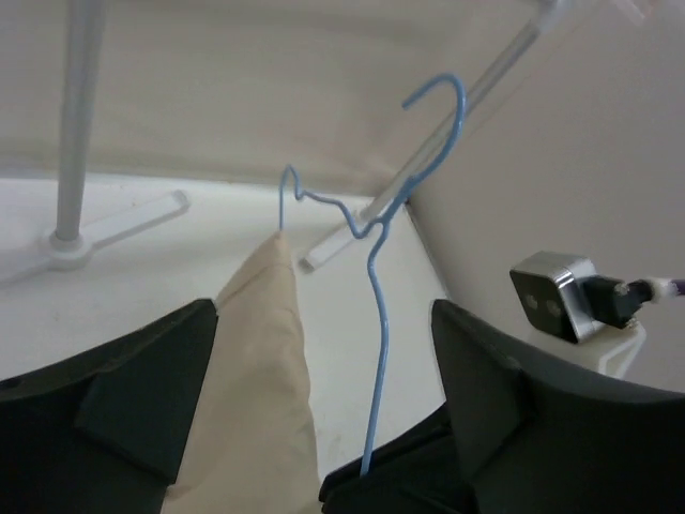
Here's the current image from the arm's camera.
* **pixel (585, 427) range from camera (millimetres):** 59
* **pixel (163, 16) range from camera (millimetres):** 455
* **pixel (489, 129) range from camera (millimetres):** 841
* **pixel (110, 454) range from camera (millimetres):** 82
* **pixel (47, 43) range from camera (millimetres):** 443
* **pixel (593, 38) range from camera (millimetres):** 668
